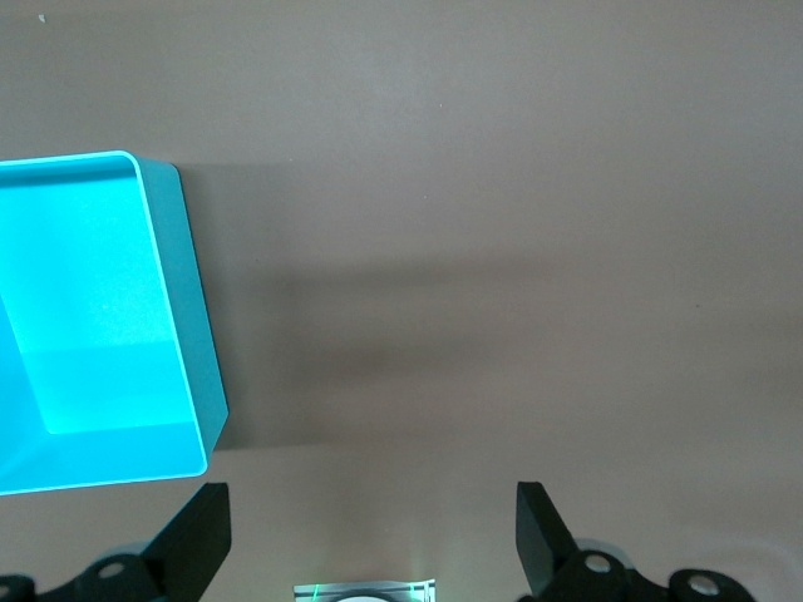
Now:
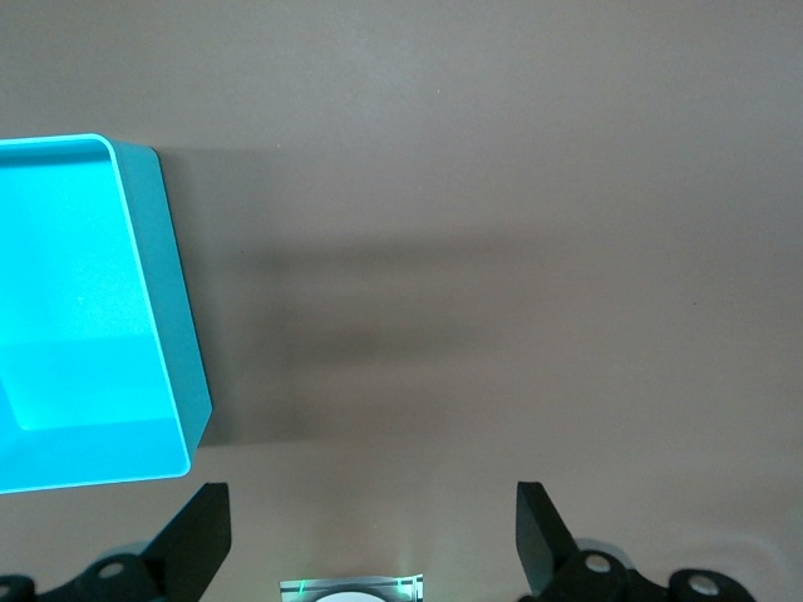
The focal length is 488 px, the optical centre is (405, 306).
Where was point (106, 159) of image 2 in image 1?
[131, 175]
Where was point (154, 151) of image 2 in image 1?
[175, 166]
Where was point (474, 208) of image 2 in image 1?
[478, 216]
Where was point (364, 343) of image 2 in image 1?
[374, 347]
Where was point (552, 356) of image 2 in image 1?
[558, 360]
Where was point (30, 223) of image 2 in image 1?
[61, 237]
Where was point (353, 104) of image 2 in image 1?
[360, 120]
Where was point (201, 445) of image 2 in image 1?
[217, 448]
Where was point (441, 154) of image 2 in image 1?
[444, 165]
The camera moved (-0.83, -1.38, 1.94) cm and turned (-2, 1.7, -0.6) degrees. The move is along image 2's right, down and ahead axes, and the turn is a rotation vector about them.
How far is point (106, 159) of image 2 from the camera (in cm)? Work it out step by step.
In image 1: (131, 175)
Lens distortion: small
Without the rotation = (131, 175) rotated by (2, -1.7, 0.6) degrees = (110, 151)
Disparity in y = 151 − 159 = -8 px, too small to triangulate
Depth by eye ≈ 47.5 cm
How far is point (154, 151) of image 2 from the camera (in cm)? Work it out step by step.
In image 1: (175, 166)
Lens distortion: small
Without the rotation = (175, 166) rotated by (2, -1.7, 0.6) degrees = (156, 143)
Disparity in y = 143 − 151 = -8 px, too small to triangulate
Depth by eye ≈ 47.1 cm
